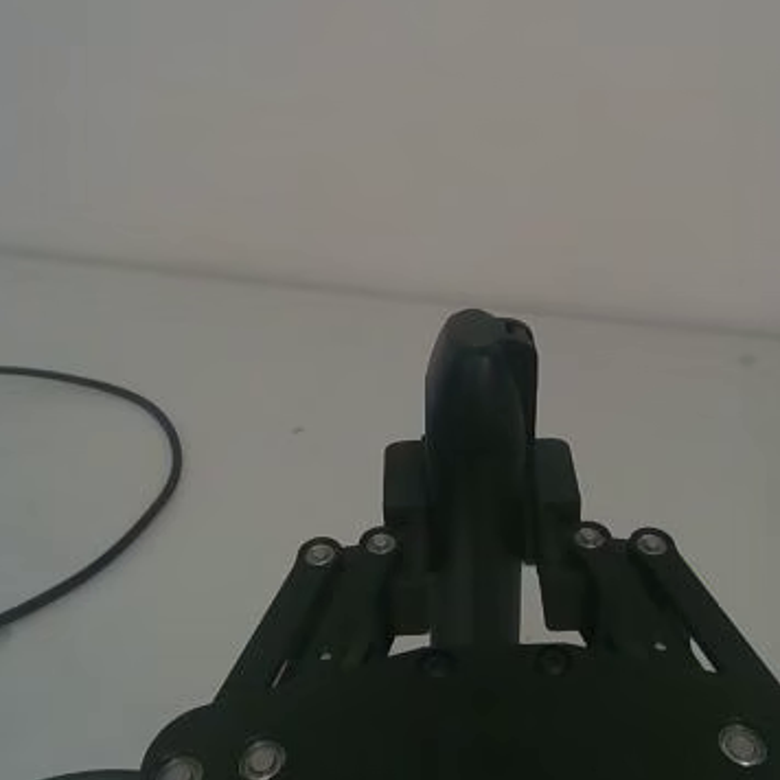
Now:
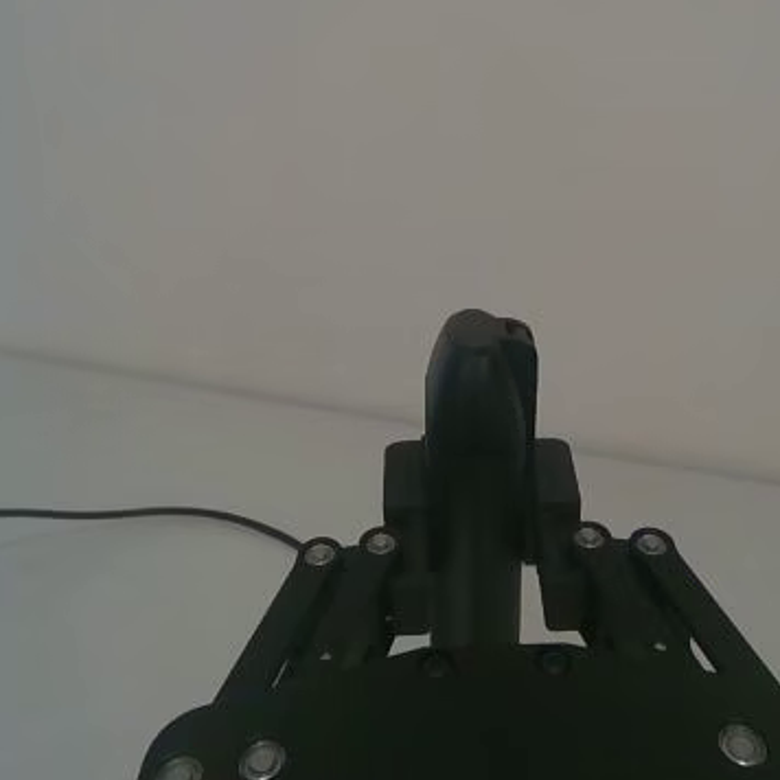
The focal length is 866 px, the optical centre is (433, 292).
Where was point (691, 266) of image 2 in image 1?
[523, 97]
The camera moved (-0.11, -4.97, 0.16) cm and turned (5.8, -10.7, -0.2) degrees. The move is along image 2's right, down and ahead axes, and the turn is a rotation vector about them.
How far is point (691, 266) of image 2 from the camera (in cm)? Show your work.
Same point in image 1: (523, 97)
Lens distortion: small
Corrected for the turn = (523, 97) rotated by (-5.8, 10.7, 0.2) degrees = (689, 183)
Parallax in y = 183 - 266 = -83 px
Pixels from centre = 183 - 292 = -109 px
Depth = (focal length * move down - pixels from centre * move ahead) / parallax = (866 * (-4.97) - (-109) * 0.16) / (-83) = (-4304.02 - (-17.44)) / (-83) = -4286.58 / (-83) = 51.6 cm
